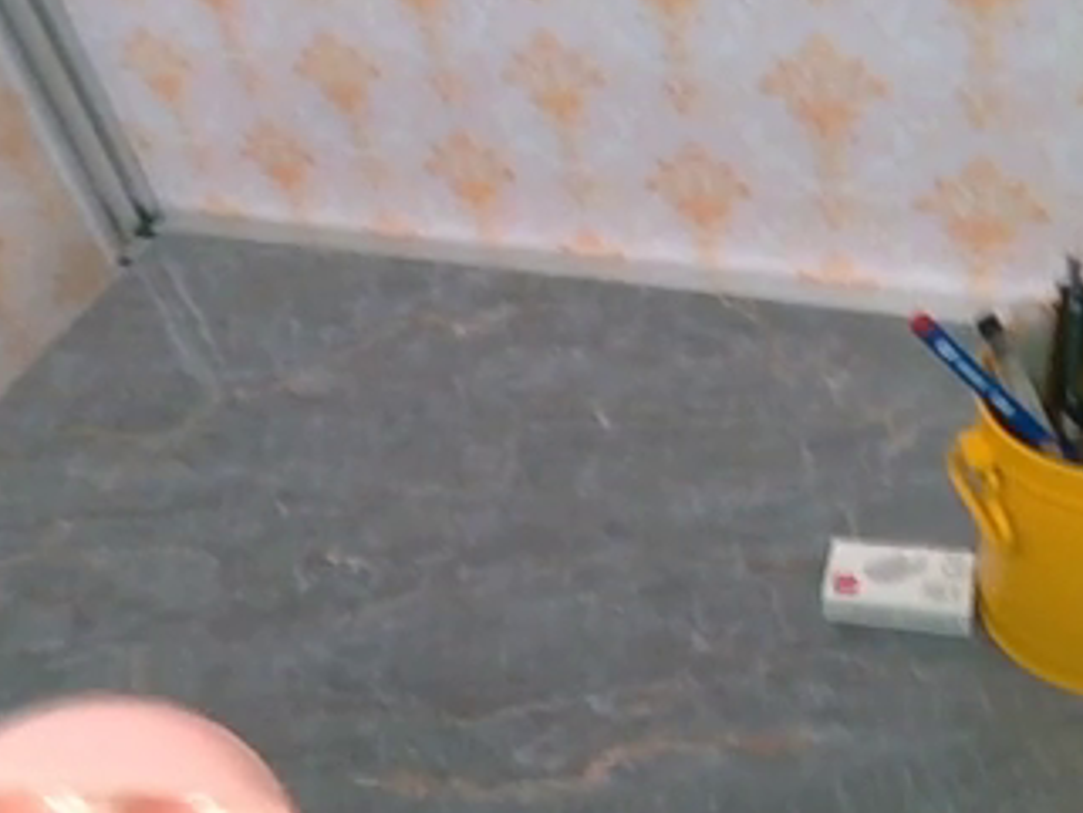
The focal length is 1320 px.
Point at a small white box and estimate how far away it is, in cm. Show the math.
Location: (878, 585)
Endpoints: (825, 579), (973, 594)
Apparent span = √((973 - 825)² + (594 - 579)²) = 149 px
Real span ≈ 5.5 cm
Distance = focal length · real span / apparent span = 1320 · 5.5 / 149 = 48.7 cm
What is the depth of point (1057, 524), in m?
0.42
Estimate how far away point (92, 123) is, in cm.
88.0
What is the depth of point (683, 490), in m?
0.59
